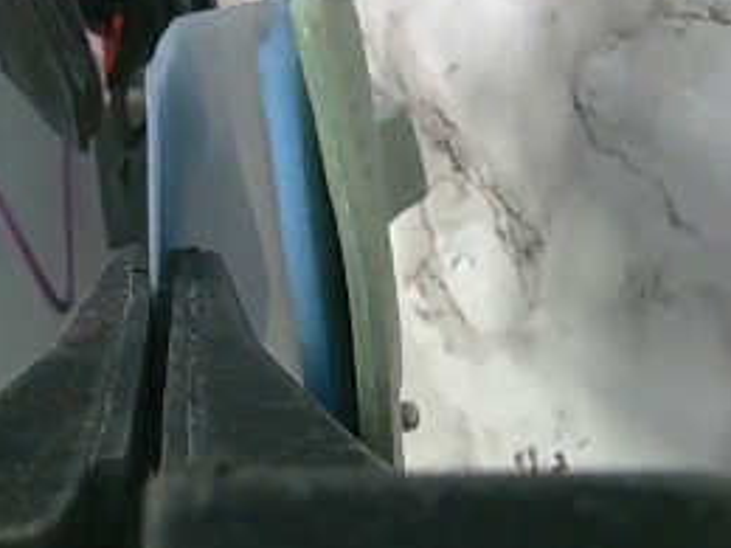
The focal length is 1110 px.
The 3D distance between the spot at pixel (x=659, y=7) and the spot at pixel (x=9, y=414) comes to 8 inches.
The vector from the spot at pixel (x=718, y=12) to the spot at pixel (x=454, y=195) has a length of 4 inches.
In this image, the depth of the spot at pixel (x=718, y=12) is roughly 10 inches.
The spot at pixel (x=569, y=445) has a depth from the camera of 11 inches.
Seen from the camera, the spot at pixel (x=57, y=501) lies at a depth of 3 inches.
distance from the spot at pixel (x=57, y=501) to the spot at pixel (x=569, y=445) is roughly 9 inches
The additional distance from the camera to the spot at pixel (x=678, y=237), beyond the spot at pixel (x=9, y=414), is 7 inches.
